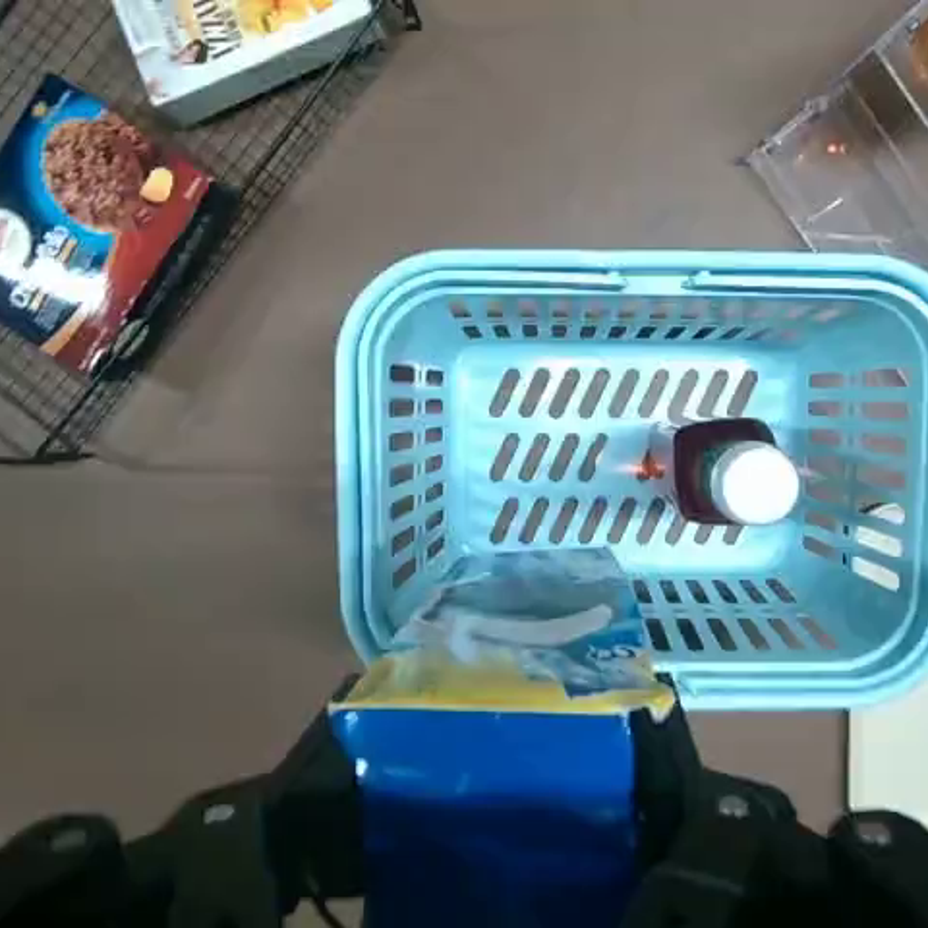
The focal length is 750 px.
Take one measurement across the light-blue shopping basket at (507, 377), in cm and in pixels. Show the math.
Physical size ≈ 21.7 cm
Opposite edges: (656, 252), (656, 660)
Size in the image = 660 − 252 = 408 px
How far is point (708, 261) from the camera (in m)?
0.367
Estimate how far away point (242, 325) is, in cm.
54.5
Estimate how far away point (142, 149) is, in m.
0.473
